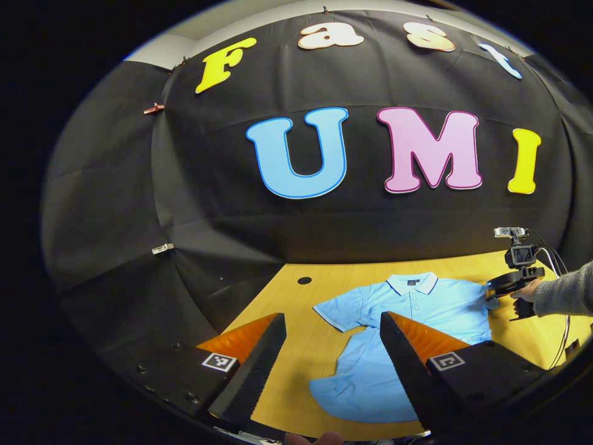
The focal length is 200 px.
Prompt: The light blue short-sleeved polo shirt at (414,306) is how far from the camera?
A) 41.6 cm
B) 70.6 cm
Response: A

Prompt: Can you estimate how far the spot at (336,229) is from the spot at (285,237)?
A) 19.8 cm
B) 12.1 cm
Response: A

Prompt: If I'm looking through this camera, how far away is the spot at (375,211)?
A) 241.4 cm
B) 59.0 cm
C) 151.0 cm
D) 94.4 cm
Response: B

